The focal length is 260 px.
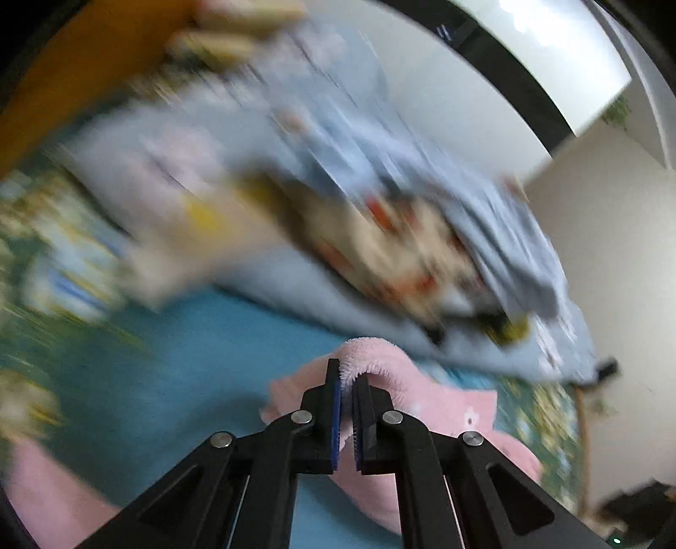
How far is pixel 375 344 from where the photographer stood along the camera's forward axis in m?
0.12

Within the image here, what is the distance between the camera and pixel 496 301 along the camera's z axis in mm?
343

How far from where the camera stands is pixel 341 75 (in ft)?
1.56

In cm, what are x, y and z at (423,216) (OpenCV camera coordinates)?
(9.4, -8.9, 28.8)

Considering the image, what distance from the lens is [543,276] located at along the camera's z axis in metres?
0.30

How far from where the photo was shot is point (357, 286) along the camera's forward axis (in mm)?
296

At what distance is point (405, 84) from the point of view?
43.14 inches

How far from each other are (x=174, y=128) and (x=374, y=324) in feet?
1.28

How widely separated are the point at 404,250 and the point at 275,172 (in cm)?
16.8

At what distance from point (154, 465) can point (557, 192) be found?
376.8 centimetres

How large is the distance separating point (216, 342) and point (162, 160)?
0.753 feet

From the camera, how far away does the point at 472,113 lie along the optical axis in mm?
1140

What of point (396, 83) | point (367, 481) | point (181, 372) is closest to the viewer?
point (367, 481)

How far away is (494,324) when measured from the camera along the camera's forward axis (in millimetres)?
410

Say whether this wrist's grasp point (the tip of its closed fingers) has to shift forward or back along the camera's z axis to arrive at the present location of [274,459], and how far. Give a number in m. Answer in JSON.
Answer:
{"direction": "back", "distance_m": 0.073}

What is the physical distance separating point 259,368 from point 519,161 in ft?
6.25

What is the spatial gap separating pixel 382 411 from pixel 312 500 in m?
0.20

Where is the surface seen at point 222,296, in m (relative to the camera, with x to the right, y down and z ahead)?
(-0.135, 0.005, 0.271)

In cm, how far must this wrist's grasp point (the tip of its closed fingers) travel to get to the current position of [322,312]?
17.2

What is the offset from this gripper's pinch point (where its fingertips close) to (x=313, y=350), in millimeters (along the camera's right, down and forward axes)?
(-33, 33, 164)

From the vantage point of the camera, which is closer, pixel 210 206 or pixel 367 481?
pixel 367 481

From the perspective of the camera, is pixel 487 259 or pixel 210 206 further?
pixel 487 259

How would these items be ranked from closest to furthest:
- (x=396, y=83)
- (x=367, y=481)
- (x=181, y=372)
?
(x=367, y=481), (x=181, y=372), (x=396, y=83)

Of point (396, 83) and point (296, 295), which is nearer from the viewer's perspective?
point (296, 295)

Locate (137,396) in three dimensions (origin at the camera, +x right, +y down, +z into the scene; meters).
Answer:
(-0.194, 0.099, 0.174)

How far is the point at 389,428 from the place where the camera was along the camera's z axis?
0.07 m

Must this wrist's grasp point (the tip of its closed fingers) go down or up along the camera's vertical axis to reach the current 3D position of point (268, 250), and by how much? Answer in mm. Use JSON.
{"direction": "up", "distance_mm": 79}
